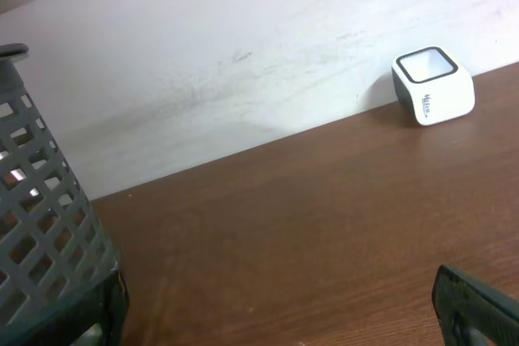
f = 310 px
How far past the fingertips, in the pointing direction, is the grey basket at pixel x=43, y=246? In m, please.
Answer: Roughly 0.134 m.
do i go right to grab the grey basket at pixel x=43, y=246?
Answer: No.
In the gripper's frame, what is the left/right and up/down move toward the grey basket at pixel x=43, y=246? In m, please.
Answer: 0.200 m left / 0.096 m down.
